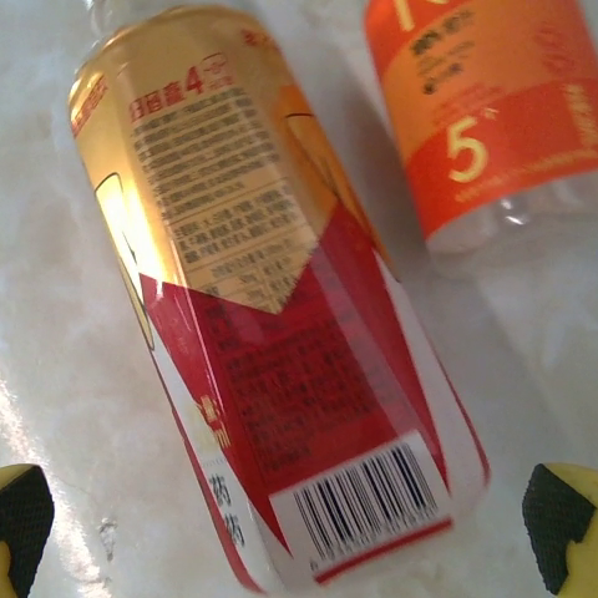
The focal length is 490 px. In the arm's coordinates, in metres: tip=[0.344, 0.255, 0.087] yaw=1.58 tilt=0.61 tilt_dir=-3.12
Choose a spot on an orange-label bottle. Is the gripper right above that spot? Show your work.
Orange-label bottle: at (501, 100)
Where the gripper would land: (290, 480)
Offset right in the picture ≈ 0.051 m
Offset up in the picture ≈ 0.088 m
Picture right, in the arm's axes = (cos(yaw), sin(yaw)) = (cos(1.58), sin(1.58)) = (-0.009, 1.000)
Picture up, in the arm's axes = (-sin(yaw), cos(yaw)) = (-1.000, -0.009)
Move = offset right × picture right + offset up × picture up = 0.051 × (-0.009, 1.000) + 0.088 × (-1.000, -0.009) = (-0.088, 0.050) m
Goal = tip + move = (0.344, 0.255) + (-0.088, 0.050) = (0.256, 0.305) m
Length of the move = √((-0.088)² + 0.050²) = 0.101 m
Lined up (within 0.02 m)? 0.101 ≥ 0.02, so no
